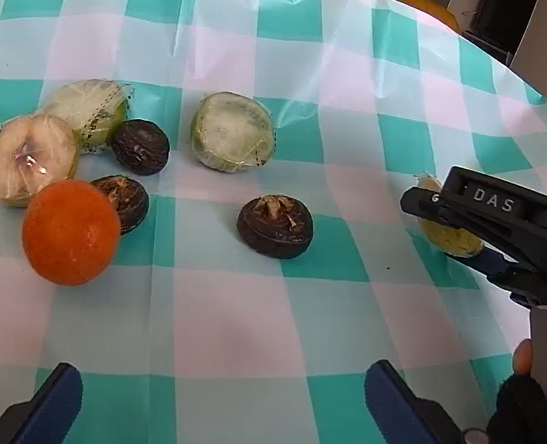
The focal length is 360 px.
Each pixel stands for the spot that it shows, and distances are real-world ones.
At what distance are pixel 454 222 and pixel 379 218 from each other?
0.256ft

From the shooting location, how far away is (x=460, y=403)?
0.516 feet

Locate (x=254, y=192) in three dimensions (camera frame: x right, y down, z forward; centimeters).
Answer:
(-1.3, -2.0, 23.6)

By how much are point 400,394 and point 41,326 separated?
0.451ft

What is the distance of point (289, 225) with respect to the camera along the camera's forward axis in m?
0.190

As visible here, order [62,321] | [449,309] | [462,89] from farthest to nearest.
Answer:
1. [462,89]
2. [449,309]
3. [62,321]

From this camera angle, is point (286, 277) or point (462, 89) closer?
point (286, 277)

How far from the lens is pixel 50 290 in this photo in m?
0.135

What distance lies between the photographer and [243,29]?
271mm

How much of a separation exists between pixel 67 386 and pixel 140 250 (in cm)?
9.3

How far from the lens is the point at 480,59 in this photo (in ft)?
1.091

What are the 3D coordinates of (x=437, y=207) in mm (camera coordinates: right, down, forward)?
(101, -11, 203)

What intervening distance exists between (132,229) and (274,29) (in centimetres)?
21.5

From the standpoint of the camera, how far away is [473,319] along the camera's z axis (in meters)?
0.213

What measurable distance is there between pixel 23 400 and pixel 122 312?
2.30 inches

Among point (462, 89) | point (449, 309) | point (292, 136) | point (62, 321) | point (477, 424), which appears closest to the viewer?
point (62, 321)

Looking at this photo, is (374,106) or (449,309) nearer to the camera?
(449,309)

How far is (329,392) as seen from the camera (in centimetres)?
14.2

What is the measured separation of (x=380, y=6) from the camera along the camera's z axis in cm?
29.5

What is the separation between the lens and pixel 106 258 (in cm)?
13.4

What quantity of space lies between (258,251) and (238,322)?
0.047 metres

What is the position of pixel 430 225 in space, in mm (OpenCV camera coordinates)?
(106, 0, 223)

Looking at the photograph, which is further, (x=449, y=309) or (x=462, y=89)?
(x=462, y=89)
